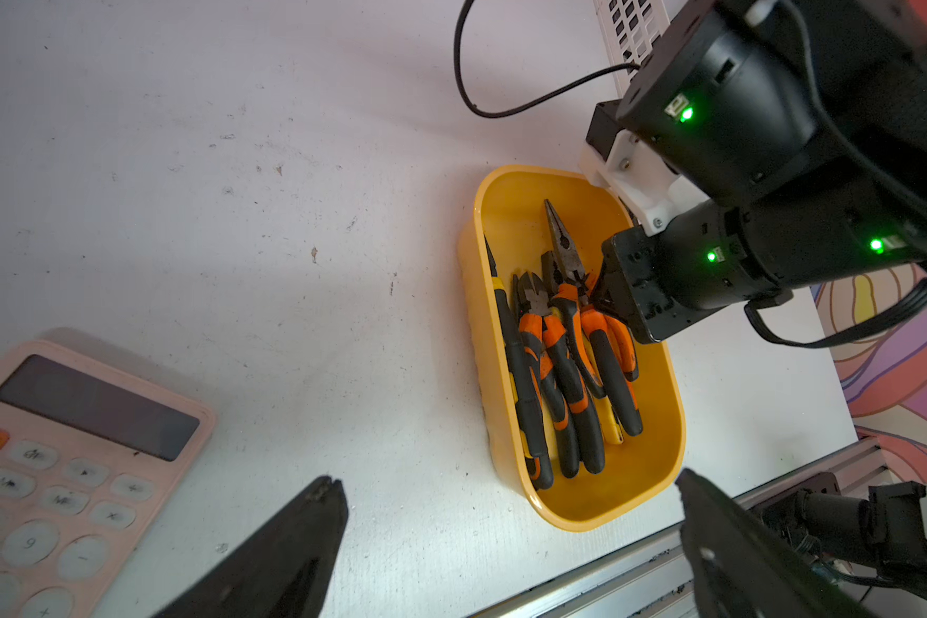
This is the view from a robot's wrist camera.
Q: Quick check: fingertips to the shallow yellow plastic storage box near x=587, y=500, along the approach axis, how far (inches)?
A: 4.0
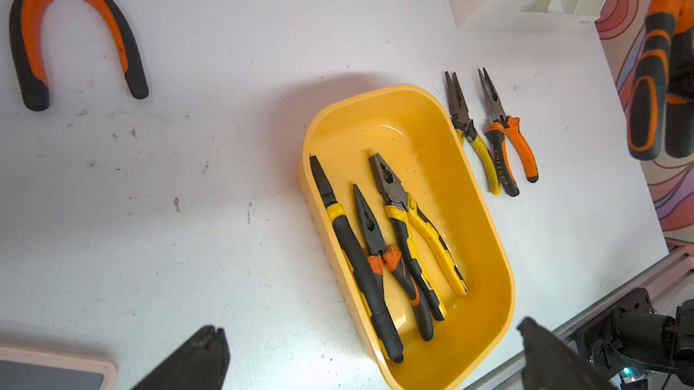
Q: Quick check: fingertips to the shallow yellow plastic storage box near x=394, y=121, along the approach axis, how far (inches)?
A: 10.7
